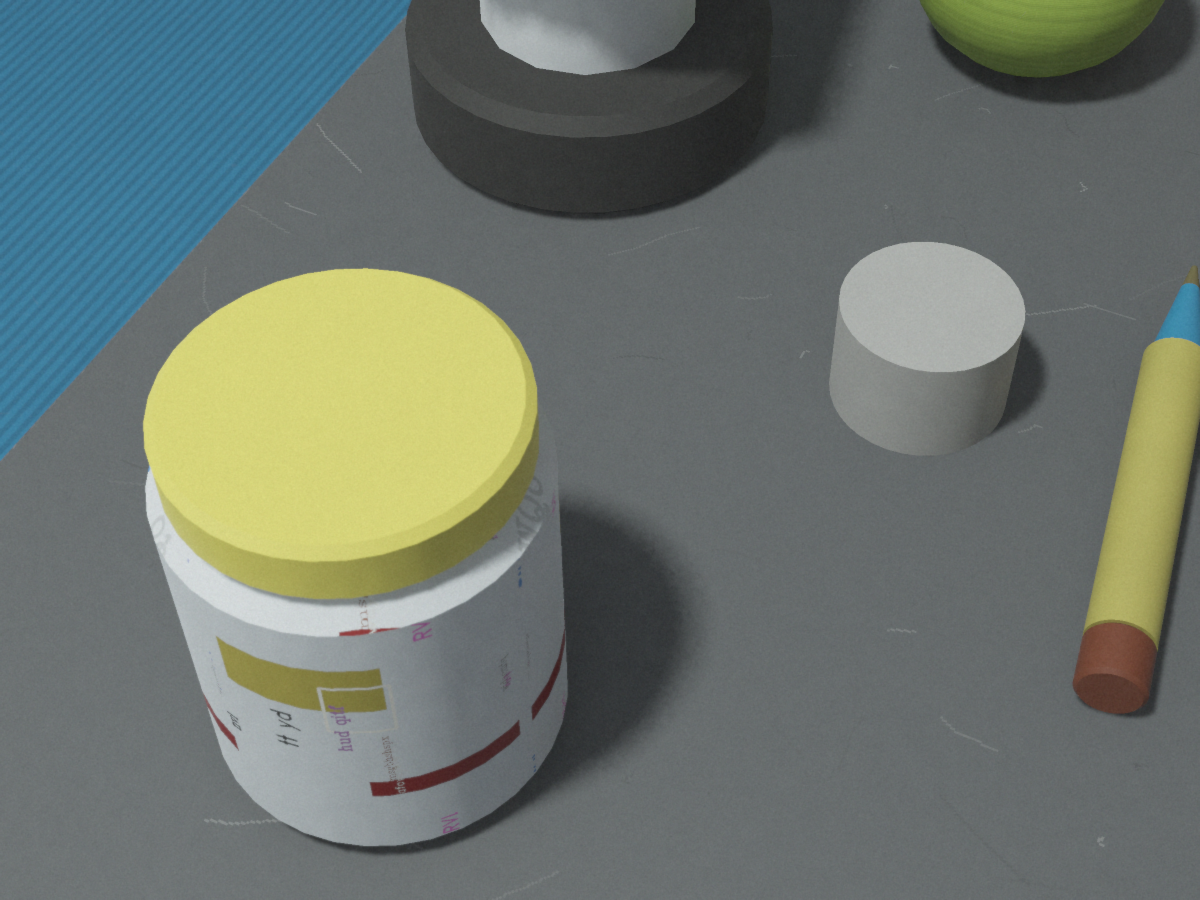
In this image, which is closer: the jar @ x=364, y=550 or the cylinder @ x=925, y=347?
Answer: The jar.
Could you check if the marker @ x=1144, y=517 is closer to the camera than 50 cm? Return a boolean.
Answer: True
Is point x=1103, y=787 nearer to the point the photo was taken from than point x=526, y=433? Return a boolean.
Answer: False
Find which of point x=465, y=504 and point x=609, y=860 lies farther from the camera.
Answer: Point x=609, y=860.
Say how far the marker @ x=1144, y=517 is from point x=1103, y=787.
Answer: 6.6 cm.
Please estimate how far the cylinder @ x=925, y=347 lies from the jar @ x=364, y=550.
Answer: 17.9 cm.
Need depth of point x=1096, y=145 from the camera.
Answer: 54.1 cm.
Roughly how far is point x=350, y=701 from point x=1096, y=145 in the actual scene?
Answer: 30.5 cm.
